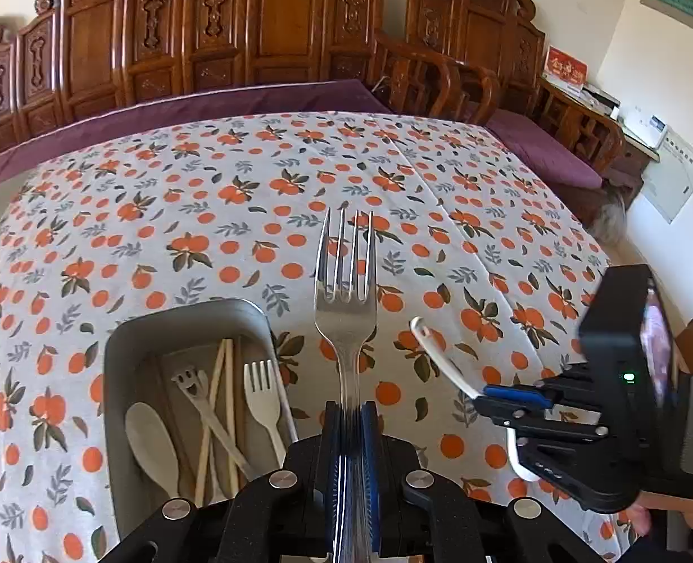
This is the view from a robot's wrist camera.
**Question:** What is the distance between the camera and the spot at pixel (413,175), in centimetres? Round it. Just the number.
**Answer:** 50

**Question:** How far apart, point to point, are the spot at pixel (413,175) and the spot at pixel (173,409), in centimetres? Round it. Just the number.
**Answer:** 44

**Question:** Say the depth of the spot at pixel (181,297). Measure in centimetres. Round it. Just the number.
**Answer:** 30

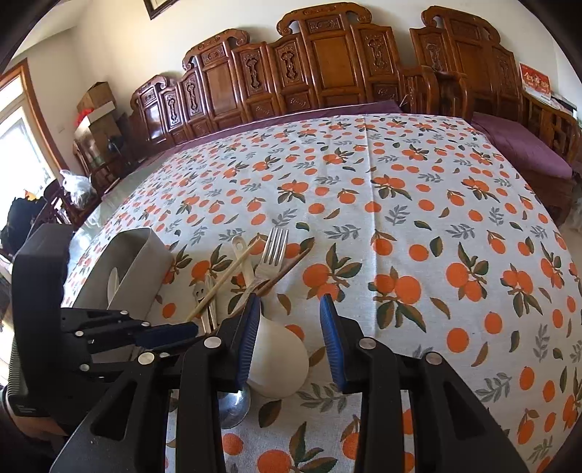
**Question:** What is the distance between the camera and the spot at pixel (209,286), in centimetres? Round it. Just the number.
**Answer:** 23

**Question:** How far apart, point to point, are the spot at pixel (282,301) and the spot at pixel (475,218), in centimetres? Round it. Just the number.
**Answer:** 24

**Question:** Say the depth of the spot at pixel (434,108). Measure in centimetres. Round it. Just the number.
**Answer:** 48

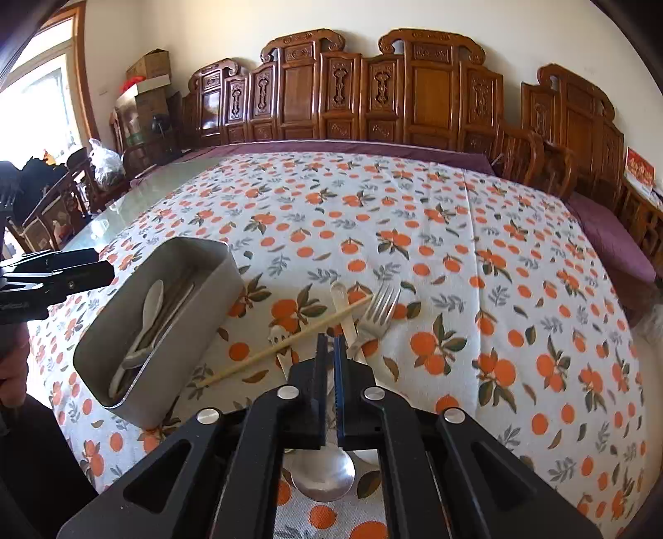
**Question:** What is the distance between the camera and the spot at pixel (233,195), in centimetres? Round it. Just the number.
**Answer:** 48

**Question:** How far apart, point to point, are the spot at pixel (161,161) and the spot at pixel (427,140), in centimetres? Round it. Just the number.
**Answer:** 171

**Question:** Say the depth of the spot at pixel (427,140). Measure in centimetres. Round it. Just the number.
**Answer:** 102

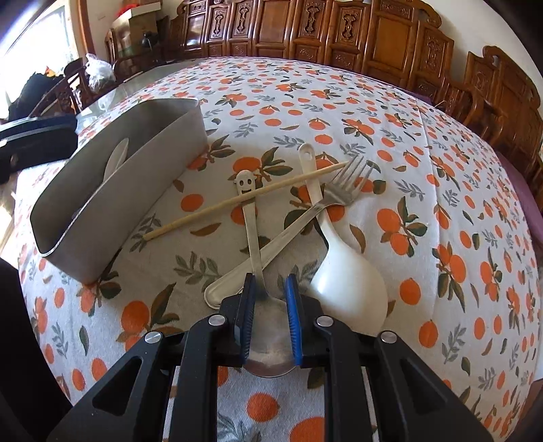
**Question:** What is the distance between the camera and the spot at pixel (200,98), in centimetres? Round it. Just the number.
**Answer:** 31

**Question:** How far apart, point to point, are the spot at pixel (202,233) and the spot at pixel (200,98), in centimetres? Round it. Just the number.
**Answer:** 29

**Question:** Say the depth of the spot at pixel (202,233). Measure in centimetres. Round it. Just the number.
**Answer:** 15

